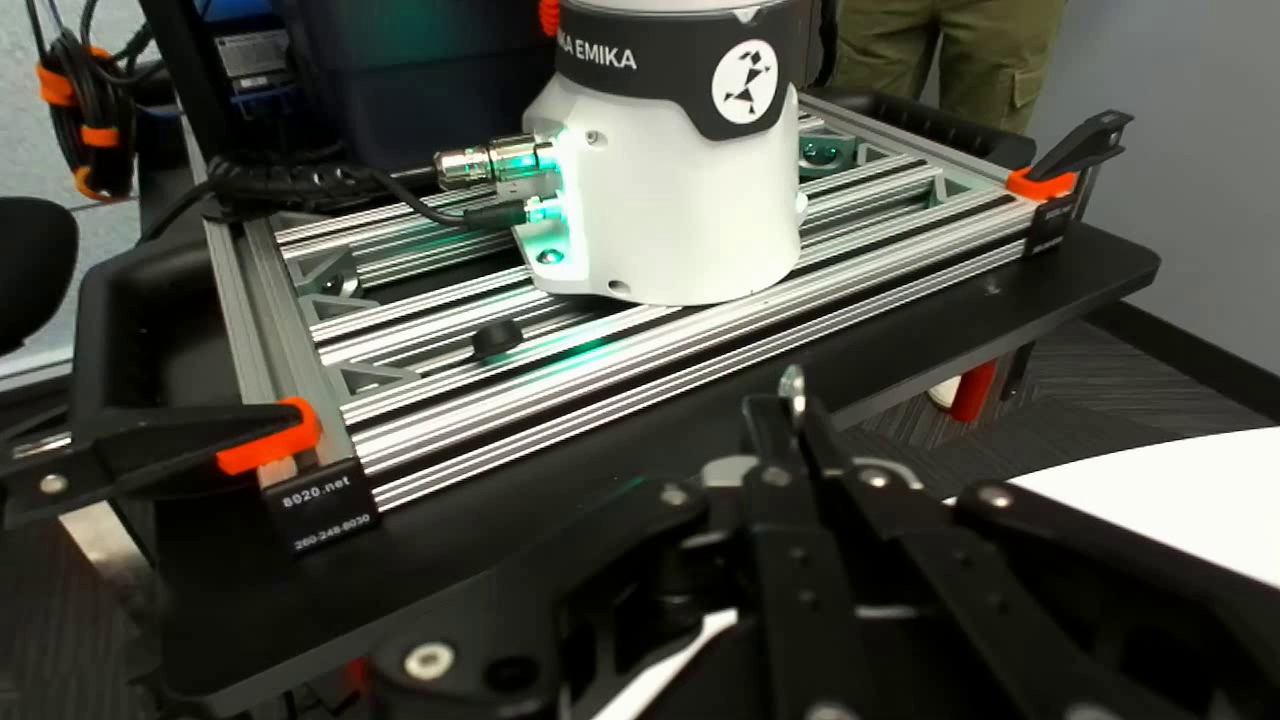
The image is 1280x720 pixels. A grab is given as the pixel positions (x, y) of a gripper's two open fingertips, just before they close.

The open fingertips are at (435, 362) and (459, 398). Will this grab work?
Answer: No

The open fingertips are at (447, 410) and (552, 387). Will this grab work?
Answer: No

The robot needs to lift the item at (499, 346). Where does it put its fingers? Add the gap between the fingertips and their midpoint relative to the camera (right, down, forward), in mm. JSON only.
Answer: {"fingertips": [[451, 371], [549, 352]], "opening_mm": 46, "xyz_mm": [-67, -1, 343]}

